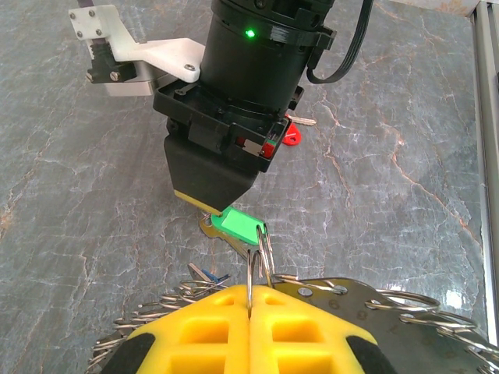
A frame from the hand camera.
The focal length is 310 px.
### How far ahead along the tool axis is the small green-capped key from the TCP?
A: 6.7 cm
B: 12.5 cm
B

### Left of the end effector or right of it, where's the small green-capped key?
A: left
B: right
A

